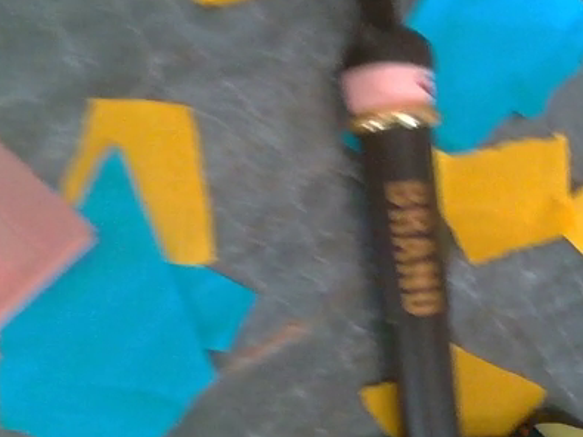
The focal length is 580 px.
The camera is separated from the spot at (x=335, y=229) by twenty centimetres.
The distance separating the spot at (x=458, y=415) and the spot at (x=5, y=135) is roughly seventeen centimetres.
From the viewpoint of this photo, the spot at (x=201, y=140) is nineteen centimetres away.
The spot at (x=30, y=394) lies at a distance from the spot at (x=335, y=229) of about eleven centimetres.
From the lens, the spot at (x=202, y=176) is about nineteen centimetres away.
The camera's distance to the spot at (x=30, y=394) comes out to eighteen centimetres.
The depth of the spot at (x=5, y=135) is nineteen centimetres.
